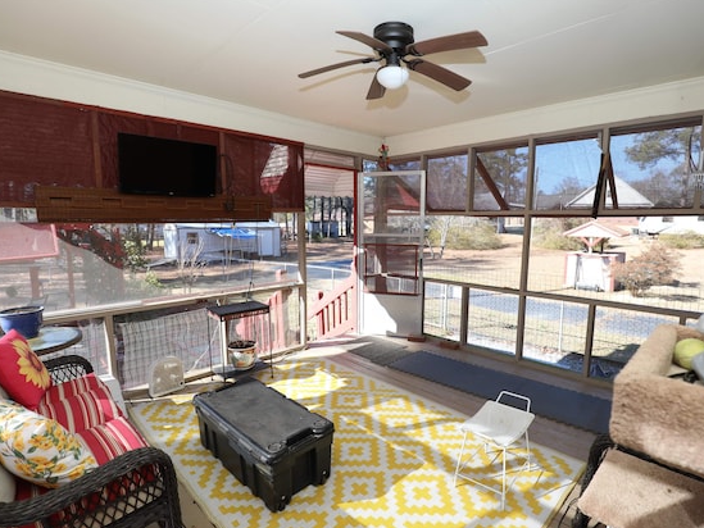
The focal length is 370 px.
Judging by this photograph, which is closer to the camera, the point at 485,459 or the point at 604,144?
the point at 485,459

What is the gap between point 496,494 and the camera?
84.4 inches

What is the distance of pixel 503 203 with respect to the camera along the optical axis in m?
4.06

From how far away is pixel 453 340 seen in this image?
465 cm

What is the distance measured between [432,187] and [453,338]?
1.93m

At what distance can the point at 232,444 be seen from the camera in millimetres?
2212

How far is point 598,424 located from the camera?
2827 mm

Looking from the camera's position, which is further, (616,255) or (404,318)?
(404,318)

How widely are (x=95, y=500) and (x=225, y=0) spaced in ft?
7.74

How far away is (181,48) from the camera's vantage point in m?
2.51

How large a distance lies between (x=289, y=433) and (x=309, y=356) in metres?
2.20

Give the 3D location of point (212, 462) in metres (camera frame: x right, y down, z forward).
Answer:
(-0.91, 1.31, 2.50)

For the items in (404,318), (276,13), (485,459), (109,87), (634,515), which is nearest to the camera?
(634,515)

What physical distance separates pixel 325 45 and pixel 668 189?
10.0 feet

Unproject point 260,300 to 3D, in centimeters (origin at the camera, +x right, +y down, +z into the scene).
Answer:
(-101, 41, 424)

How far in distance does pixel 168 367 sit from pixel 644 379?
3.55 m

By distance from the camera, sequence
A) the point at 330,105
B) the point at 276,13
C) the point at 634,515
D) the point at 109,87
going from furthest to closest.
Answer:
the point at 330,105 → the point at 109,87 → the point at 276,13 → the point at 634,515

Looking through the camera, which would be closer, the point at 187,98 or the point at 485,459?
the point at 485,459

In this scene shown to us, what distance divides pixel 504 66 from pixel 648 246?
2.16 meters

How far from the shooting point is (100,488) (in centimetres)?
151

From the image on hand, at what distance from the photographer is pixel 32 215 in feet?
9.48

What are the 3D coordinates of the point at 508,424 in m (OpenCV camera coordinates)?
(0.95, 0.97, 2.19)

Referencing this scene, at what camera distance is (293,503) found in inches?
84.1
